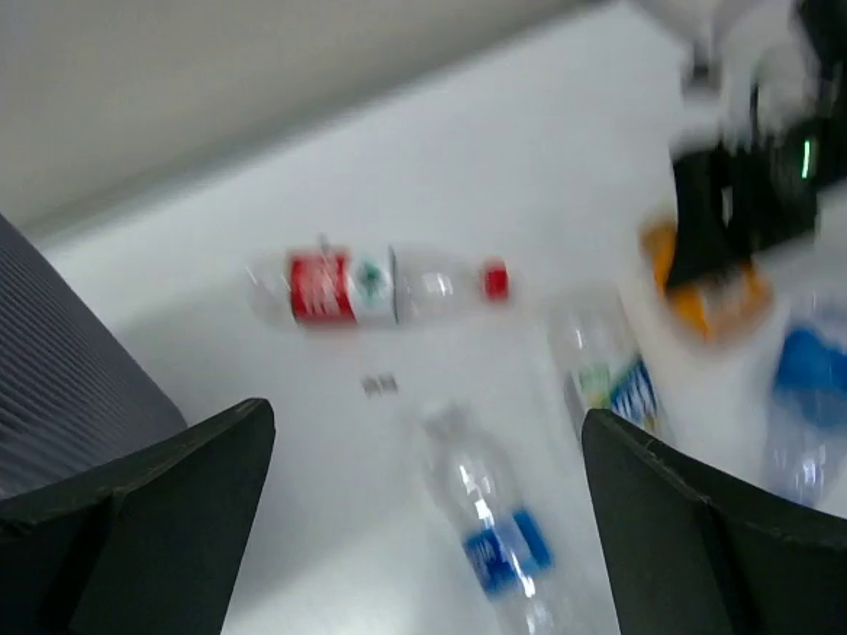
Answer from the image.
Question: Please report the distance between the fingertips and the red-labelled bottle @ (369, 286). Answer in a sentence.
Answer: From the fingertips, the distance to the red-labelled bottle @ (369, 286) comes to 34.9 cm.

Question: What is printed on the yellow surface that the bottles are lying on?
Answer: The surface is white, not yellow.

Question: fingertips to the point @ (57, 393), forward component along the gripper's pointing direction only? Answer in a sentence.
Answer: The gripper's remaining advance to be level with the point @ (57, 393) is 6.3 cm.

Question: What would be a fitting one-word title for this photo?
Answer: Bottles

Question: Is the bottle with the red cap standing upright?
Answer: No, it is lying on its side.

